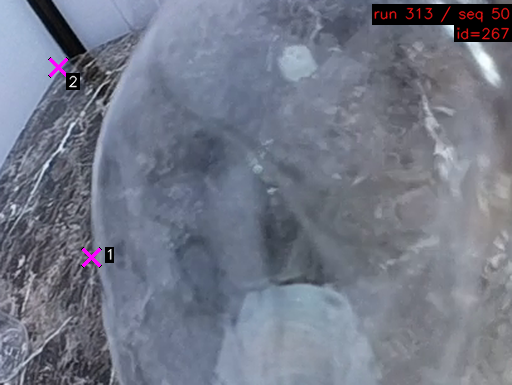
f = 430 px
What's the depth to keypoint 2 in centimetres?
approximately 77.6 centimetres
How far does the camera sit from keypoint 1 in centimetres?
approximately 37.4 centimetres
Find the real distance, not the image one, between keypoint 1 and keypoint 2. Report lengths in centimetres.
approximately 56.0 centimetres
